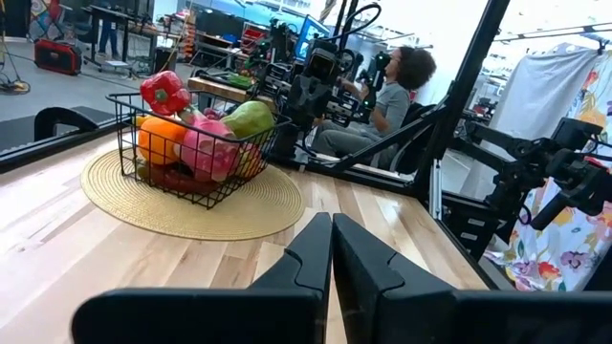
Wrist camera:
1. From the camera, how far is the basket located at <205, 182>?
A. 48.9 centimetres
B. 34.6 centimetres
A
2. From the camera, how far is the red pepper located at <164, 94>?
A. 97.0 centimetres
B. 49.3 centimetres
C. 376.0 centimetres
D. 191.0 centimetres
B
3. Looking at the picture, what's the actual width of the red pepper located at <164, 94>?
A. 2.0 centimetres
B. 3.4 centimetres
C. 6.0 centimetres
C
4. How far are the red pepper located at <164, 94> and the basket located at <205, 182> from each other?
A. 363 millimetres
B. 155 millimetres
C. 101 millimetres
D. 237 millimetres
B
